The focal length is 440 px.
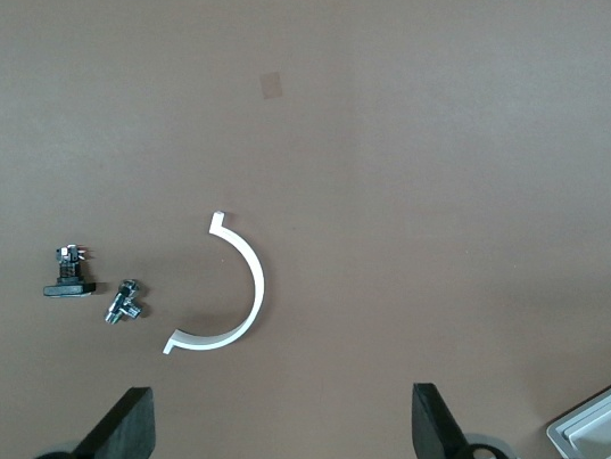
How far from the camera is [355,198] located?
21.27 inches

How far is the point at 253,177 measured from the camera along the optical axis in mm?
543

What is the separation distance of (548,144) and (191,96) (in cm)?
43.2

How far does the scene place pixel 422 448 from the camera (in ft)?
0.43

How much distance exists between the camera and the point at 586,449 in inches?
21.39

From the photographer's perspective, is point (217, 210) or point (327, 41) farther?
point (217, 210)

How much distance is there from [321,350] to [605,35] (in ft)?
1.66

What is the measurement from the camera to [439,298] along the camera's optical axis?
1.815ft

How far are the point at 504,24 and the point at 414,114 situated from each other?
0.14 m

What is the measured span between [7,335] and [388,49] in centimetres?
61.2

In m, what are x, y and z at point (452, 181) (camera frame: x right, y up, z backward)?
(0.178, 0.058, -0.531)

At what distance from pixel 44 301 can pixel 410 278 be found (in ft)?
1.56

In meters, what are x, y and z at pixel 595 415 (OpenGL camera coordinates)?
(0.367, -0.235, -0.547)

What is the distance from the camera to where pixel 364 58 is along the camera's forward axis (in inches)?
20.31

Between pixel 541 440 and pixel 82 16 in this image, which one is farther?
pixel 541 440

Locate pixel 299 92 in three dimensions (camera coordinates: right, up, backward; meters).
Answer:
(-0.007, 0.163, -0.525)

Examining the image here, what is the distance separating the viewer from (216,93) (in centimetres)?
53.0

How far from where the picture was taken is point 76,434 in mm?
607

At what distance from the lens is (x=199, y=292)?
0.57 meters

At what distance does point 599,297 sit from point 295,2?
518 millimetres

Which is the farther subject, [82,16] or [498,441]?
[498,441]
